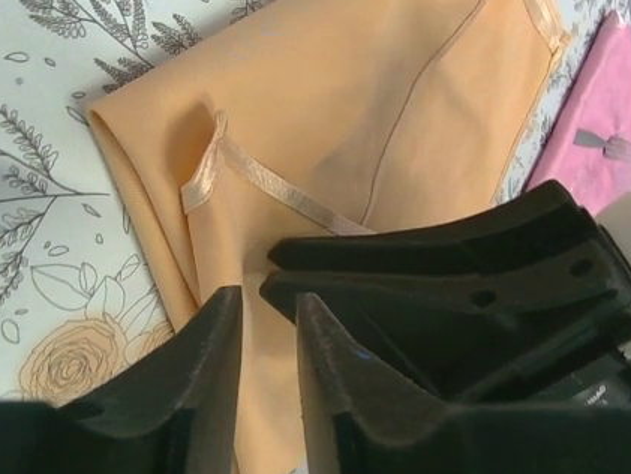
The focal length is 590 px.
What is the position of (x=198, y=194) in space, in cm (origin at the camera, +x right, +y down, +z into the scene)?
(-3.6, -1.3, 18.0)

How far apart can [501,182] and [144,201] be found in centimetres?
31.0

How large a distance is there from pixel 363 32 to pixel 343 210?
0.085 meters

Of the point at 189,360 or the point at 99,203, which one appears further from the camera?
the point at 99,203

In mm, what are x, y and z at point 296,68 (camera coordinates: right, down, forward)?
(-7, -60, 210)

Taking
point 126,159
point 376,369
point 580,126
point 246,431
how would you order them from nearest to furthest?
point 376,369 → point 126,159 → point 246,431 → point 580,126

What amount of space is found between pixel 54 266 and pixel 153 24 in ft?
0.264

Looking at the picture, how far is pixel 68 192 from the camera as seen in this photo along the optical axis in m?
0.173

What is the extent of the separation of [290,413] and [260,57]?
0.185 metres

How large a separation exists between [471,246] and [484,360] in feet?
0.147

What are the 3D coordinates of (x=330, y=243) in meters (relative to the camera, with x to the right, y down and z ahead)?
(0.006, 0.003, 0.236)

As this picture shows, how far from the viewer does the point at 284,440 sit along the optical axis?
0.306m

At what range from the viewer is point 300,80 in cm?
21.6

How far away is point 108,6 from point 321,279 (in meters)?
0.117

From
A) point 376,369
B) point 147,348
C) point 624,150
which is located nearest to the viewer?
point 376,369

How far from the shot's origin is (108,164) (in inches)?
7.00

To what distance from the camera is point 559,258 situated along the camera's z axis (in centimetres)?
20.8

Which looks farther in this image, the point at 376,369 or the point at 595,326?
the point at 595,326

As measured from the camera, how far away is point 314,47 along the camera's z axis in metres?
0.213

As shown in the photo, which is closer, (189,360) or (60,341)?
(189,360)

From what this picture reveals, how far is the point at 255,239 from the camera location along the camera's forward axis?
23.9cm

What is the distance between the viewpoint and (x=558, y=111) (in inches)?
18.41

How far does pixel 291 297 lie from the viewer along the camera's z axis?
225 millimetres
